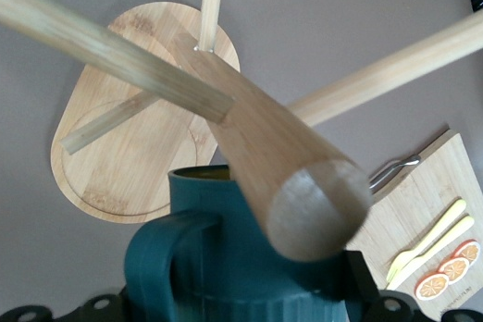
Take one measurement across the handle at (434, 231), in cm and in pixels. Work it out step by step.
Physical span ≈ 10.0 cm
Opposite edges: (416, 252), (464, 201)
Apparent span = √((464 - 416)² + (252 - 201)²) = 70 px
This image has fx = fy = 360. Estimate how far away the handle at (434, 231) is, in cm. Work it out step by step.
Depth = focal length · physical span / apparent span = 360 · 10.0 / 70 = 51.4 cm
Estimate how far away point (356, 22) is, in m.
0.377
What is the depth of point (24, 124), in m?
0.304
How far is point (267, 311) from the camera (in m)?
0.121
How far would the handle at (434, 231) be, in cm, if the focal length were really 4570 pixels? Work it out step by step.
Depth = focal length · physical span / apparent span = 4570 · 10.0 / 70 = 652.9 cm
